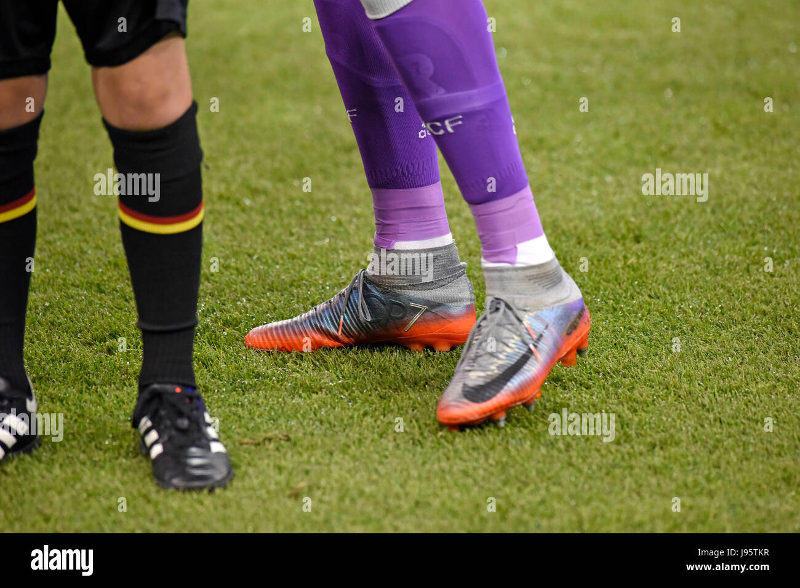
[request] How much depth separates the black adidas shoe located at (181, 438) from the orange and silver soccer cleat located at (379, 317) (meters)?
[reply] 0.28 m
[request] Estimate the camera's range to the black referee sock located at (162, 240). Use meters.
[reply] 1.40 m
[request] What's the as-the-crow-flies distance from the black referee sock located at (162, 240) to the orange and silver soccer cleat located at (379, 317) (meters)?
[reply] 0.39 m
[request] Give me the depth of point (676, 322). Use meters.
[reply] 1.75 m
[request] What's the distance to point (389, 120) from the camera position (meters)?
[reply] 1.64 m
